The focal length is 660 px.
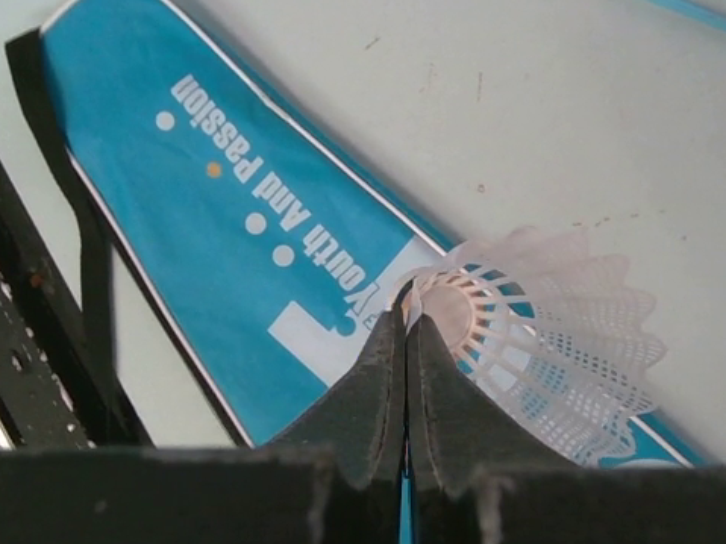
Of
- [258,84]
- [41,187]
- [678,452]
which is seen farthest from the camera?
[41,187]

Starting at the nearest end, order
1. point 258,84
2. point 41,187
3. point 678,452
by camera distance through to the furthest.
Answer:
point 678,452 < point 258,84 < point 41,187

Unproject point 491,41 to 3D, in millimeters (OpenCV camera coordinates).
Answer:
(73, -130, 361)

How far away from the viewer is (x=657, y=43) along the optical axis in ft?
1.12

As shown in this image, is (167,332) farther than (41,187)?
No

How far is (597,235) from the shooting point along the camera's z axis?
1.159ft

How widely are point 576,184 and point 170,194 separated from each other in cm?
23.0

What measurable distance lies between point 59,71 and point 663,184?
0.35 metres

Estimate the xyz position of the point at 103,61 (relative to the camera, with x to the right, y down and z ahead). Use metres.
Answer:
(-0.148, -0.121, 0.383)

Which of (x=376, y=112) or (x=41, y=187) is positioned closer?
(x=376, y=112)

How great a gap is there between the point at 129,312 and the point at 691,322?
1.073 feet

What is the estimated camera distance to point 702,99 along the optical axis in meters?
0.34

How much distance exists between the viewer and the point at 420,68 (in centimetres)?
36.9

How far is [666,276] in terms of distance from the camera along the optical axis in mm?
347

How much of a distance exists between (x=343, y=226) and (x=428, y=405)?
0.28 metres

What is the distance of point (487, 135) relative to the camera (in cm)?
36.3

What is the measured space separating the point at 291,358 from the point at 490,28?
0.22m

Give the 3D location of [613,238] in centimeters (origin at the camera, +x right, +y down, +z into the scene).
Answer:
(13.9, -1.8, 35.2)

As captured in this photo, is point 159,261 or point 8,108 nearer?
point 159,261

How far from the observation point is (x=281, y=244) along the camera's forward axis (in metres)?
0.37

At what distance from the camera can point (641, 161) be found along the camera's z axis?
1.138ft

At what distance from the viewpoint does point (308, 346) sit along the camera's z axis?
14.68 inches

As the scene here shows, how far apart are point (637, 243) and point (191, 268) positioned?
0.824ft
